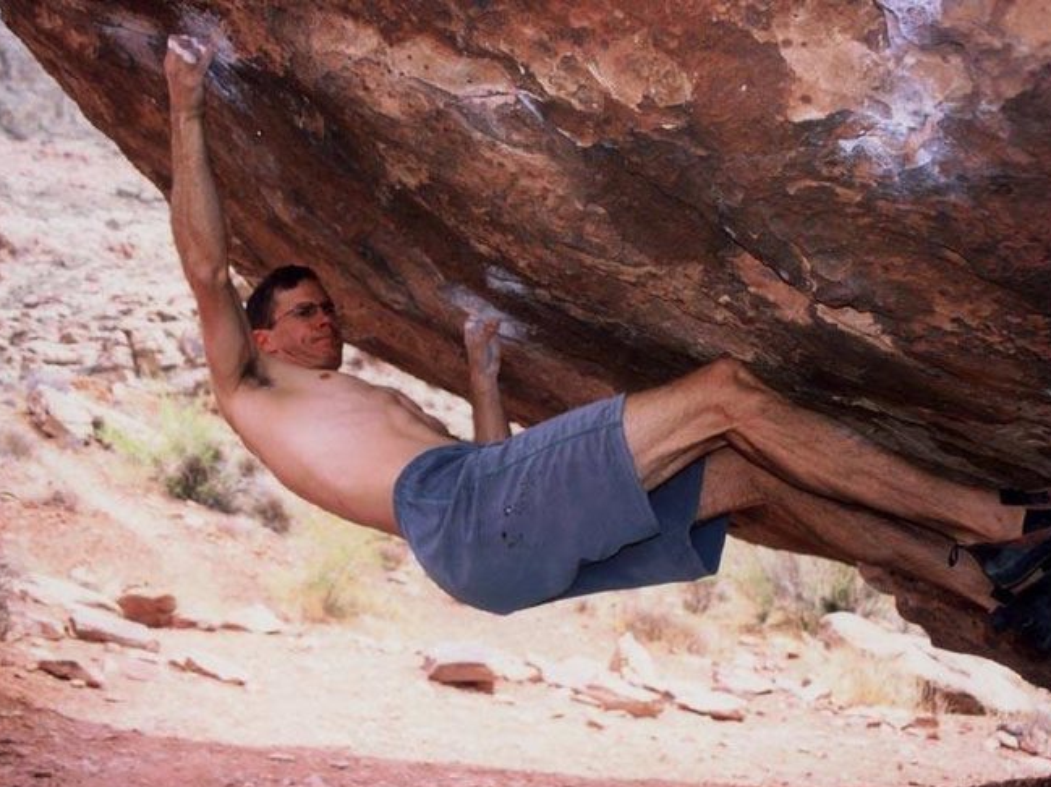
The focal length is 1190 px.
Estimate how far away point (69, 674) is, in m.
5.949
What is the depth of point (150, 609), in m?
7.684
